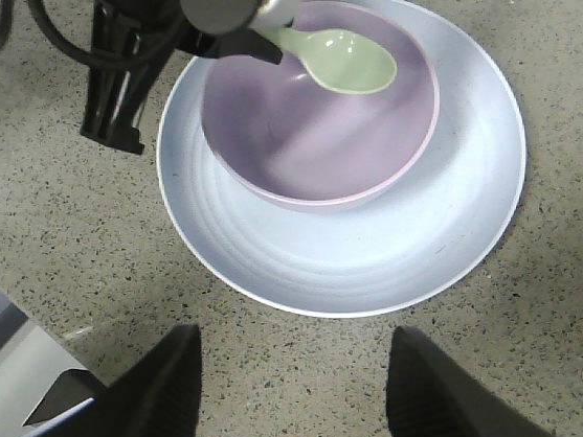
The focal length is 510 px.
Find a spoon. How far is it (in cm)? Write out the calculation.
Pixel: (348, 63)
Opposite edges: (326, 87), (327, 29)
Apparent size = sqrt((327 - 326)^2 + (87 - 29)^2) = 58 px
Actual size ≈ 3.0 cm
Depth = focal length * actual size / apparent size = 510 * 3.0 / 58 = 26.4 cm
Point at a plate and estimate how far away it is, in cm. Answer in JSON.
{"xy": [380, 256], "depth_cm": 31.4}
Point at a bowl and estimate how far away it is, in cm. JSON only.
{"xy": [313, 148], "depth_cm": 33.9}
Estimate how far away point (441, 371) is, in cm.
9.4
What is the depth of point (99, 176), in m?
0.353
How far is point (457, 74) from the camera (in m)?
0.345
